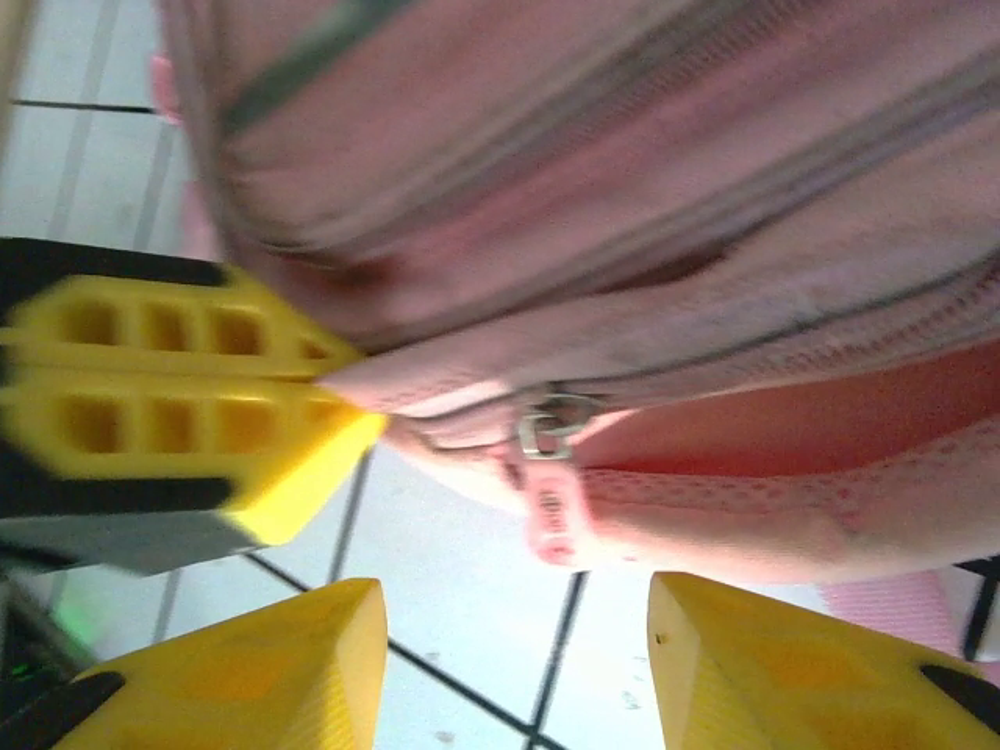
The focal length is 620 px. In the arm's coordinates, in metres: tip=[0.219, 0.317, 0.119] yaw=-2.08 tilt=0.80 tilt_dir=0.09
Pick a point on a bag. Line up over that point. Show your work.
Bag: at (658, 258)
Where the gripper would land: (598, 579)
Offset right in the image ≈ 0.018 m
Offset up in the image ≈ 0.060 m
Image right, in the arm's axes = (cos(yaw), sin(yaw)) = (cos(-2.08), sin(-2.08)) = (-0.487, -0.873)
Image up, in the arm's axes = (-sin(yaw), cos(yaw)) = (0.873, -0.487)
Move = offset right × image right + offset up × image up = 0.018 × (-0.487, -0.873) + 0.060 × (0.873, -0.487) = (0.044, -0.045) m
New position = tip + move = (0.219, 0.317) + (0.044, -0.045) = (0.263, 0.272) m
Length of the move = √(0.044² + (-0.045)²) = 0.063 m
Already lined up (within 0.02 m)? 0.063 ≥ 0.02, so no
